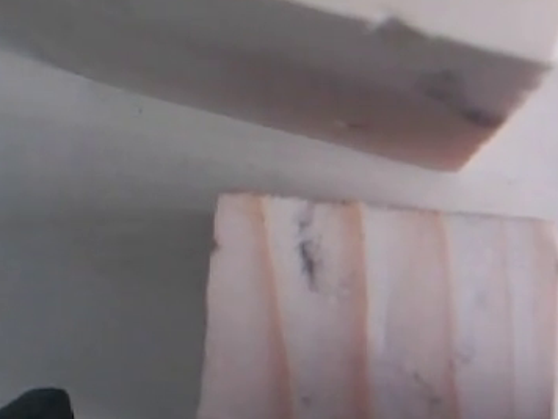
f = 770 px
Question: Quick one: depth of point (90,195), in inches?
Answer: Maybe 6.4 inches.

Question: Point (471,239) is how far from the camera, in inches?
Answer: 4.2 inches from the camera.

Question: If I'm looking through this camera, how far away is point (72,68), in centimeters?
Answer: 15.9 centimeters or so.

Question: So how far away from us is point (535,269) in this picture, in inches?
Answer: Maybe 4.1 inches.

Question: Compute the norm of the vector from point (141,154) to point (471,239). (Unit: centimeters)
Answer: Around 8.1 centimeters, point to point.

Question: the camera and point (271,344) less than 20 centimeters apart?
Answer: Yes.

